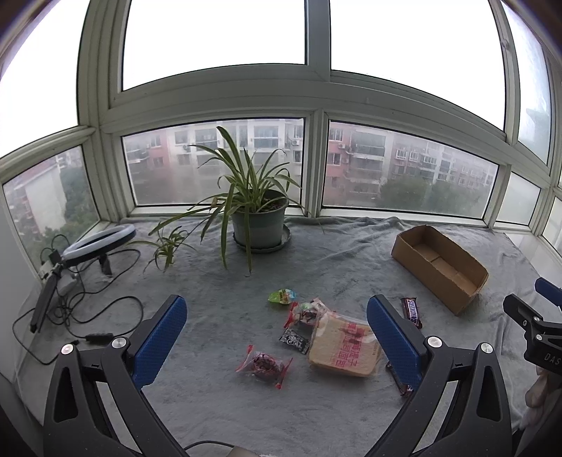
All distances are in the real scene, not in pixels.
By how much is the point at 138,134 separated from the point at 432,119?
3.024 feet

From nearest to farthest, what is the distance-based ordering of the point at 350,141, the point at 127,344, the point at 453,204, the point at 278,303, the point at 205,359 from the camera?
the point at 127,344, the point at 205,359, the point at 278,303, the point at 350,141, the point at 453,204

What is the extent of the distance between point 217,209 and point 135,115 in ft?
1.374

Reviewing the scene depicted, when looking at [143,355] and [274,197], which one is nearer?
[143,355]

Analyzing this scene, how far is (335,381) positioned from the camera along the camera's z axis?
0.256m

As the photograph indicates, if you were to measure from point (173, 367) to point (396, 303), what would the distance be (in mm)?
427

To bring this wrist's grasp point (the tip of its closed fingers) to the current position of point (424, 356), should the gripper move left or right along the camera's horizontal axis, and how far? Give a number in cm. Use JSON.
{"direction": "right", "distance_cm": 5.7}

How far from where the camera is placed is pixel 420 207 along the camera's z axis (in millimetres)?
670

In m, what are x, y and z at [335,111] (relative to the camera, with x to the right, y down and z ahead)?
(0.151, -0.315, 0.481)

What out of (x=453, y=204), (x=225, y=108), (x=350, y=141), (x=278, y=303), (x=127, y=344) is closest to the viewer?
(x=127, y=344)

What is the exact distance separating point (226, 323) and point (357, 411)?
26.2 cm

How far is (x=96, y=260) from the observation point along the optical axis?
1.511 feet

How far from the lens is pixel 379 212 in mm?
673

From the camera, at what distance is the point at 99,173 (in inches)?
21.31

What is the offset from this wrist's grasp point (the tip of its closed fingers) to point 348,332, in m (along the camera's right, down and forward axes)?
(0.106, 0.109, 0.152)

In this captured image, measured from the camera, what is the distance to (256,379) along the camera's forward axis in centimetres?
26.3

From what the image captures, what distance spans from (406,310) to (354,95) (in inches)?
20.06

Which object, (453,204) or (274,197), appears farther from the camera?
(453,204)

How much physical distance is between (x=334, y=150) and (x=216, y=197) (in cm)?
36.8

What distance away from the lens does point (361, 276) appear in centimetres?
45.1

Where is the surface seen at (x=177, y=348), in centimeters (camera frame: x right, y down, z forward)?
(-16.5, 19.0, 29.5)

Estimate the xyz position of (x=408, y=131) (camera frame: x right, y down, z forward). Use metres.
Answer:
(0.396, -0.309, 0.509)

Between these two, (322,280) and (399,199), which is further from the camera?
(399,199)

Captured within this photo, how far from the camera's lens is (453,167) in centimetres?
57.1

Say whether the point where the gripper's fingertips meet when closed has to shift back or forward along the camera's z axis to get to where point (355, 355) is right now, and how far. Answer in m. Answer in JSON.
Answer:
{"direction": "forward", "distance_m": 0.126}

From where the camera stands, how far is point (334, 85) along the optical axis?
42.9 centimetres

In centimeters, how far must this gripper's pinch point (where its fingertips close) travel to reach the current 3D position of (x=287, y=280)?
32.2
